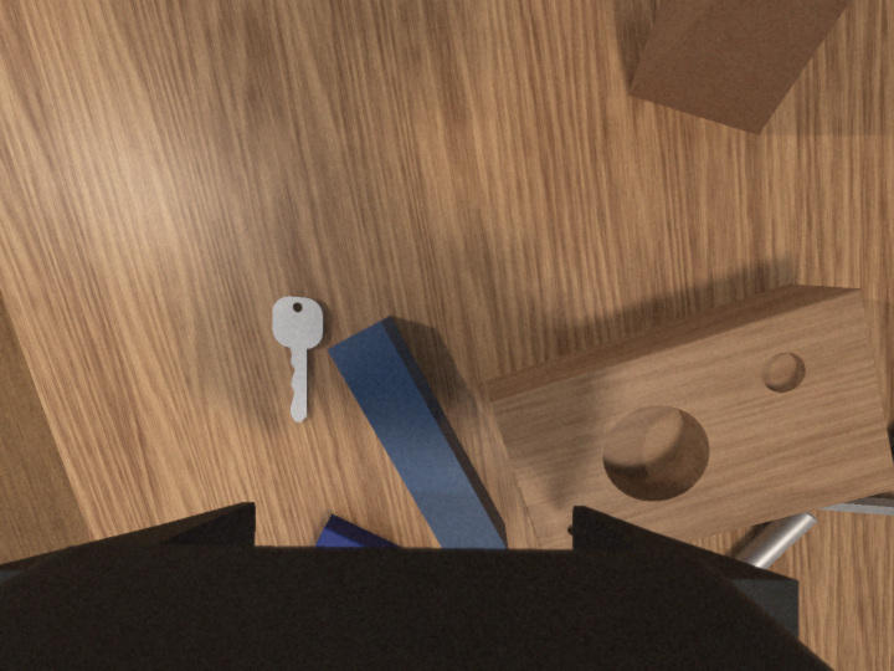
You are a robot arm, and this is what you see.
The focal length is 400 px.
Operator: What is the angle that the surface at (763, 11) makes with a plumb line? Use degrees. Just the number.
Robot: 0
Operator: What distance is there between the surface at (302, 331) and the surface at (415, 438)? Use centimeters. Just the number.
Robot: 6
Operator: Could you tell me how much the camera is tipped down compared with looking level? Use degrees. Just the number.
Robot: 79
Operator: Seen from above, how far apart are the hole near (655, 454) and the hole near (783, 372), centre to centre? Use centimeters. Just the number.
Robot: 5
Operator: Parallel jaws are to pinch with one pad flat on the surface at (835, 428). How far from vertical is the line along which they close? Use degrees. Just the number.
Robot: 0
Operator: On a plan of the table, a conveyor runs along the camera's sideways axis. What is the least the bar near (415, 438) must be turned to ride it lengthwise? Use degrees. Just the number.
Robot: 62
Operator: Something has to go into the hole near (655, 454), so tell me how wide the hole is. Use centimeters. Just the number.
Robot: 3
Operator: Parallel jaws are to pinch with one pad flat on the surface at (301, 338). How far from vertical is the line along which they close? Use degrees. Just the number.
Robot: 0
